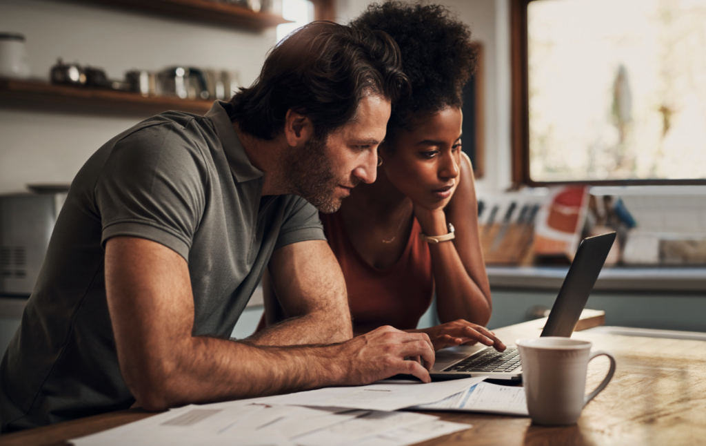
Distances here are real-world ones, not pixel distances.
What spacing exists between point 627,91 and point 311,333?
102 inches

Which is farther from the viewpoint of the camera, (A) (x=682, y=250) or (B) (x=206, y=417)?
(A) (x=682, y=250)

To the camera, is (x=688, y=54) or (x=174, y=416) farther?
(x=688, y=54)

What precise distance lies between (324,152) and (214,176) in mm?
231

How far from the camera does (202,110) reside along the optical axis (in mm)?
3107

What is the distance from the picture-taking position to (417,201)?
5.01 feet

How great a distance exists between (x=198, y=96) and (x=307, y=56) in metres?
1.88

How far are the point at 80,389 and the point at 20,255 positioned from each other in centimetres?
147

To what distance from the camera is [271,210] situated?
4.33ft

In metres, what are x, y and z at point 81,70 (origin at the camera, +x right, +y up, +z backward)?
(-1.08, 0.61, -2.62)

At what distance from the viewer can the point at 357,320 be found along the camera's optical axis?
157cm

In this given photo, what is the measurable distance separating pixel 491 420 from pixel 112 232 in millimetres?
558

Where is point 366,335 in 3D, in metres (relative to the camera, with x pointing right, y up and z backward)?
(0.02, -0.18, -1.06)

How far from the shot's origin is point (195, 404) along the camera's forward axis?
2.93 feet

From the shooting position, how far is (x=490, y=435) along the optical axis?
2.44ft

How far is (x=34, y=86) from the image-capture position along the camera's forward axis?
2.44m

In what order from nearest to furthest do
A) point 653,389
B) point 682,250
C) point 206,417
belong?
point 206,417
point 653,389
point 682,250

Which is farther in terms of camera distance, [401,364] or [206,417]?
[401,364]

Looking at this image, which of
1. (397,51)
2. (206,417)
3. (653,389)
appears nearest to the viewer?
(206,417)

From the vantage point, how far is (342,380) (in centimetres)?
97

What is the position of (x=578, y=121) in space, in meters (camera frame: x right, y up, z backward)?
(1.15, 0.52, -3.36)

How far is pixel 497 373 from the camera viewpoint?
3.34 ft

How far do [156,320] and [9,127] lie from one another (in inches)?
81.5
